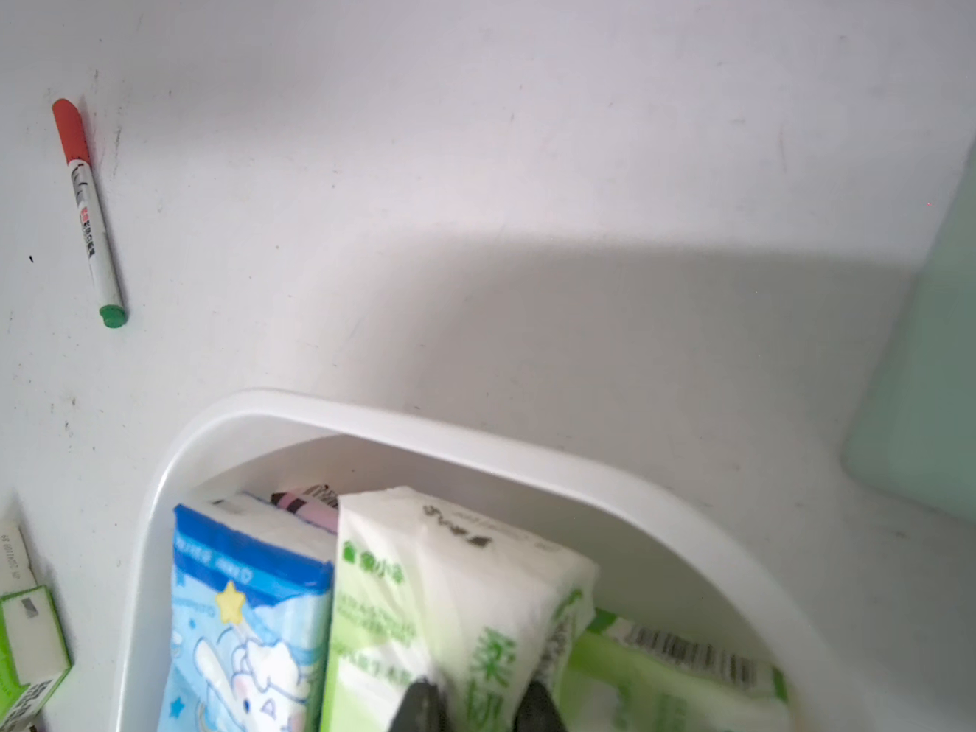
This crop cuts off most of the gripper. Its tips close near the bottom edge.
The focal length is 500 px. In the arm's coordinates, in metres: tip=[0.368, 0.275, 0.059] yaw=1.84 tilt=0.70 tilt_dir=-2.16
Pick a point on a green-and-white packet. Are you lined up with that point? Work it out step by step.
Green-and-white packet: at (444, 585)
Going straight down, the gripper lands at: (556, 627)
Offset right in the image ≈ 0.001 m
Offset up in the image ≈ 0.025 m
Image right, in the arm's axes = (cos(yaw), sin(yaw)) = (cos(1.84), sin(1.84)) = (-0.266, 0.964)
Image up, in the arm's axes = (-sin(yaw), cos(yaw)) = (-0.964, -0.266)
Move = offset right · image right + offset up · image up = 0.001 · (-0.266, 0.964) + 0.025 · (-0.964, -0.266) = (-0.024, -0.006) m
Goal = tip + move = (0.368, 0.275) + (-0.024, -0.006) = (0.344, 0.269) m
Distance to move = √((-0.024)² + (-0.006)²) = 0.025 m
Lined up (within 0.02 m)? 0.025 ≥ 0.02, so no
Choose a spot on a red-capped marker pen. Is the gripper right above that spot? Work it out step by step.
Red-capped marker pen: at (88, 209)
Going straight down, the gripper lands at: (556, 627)
Offset right in the image ≈ -0.251 m
Offset up in the image ≈ 0.165 m
Image right, in the arm's axes = (cos(yaw), sin(yaw)) = (cos(1.84), sin(1.84)) = (-0.266, 0.964)
Image up, in the arm's axes = (-sin(yaw), cos(yaw)) = (-0.964, -0.266)
Move = offset right · image right + offset up · image up = -0.251 · (-0.266, 0.964) + 0.165 · (-0.964, -0.266) = (-0.092, -0.286) m
Goal = tip + move = (0.368, 0.275) + (-0.092, -0.286) = (0.276, -0.011) m
Distance to move = √((-0.092)² + (-0.286)²) = 0.300 m
Lined up (within 0.02 m)? 0.300 ≥ 0.02, so no
